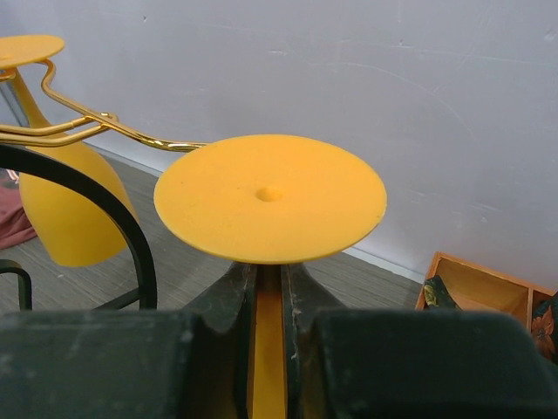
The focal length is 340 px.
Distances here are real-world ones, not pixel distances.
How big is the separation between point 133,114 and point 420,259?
482 mm

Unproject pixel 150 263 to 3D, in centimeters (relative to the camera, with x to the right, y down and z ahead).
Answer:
(-8.7, 3.5, 24.1)

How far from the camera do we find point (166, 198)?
0.341 ft

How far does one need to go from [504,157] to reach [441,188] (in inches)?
2.44

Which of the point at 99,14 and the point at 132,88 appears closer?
the point at 99,14

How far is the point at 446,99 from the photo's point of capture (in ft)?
0.951

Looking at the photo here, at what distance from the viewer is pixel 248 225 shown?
3.80 inches

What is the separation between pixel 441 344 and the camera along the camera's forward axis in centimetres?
3.3

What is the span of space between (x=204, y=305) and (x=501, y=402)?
65 mm

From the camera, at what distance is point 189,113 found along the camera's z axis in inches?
18.87

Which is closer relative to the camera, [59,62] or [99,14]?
[99,14]

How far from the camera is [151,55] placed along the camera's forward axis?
1.499ft

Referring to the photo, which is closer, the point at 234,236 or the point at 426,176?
the point at 234,236

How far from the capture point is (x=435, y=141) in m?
0.316

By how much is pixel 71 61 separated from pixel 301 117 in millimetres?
437

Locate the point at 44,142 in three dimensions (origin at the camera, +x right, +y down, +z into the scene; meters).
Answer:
(-0.102, -0.032, 0.151)

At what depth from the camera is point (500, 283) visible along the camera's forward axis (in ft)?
1.089
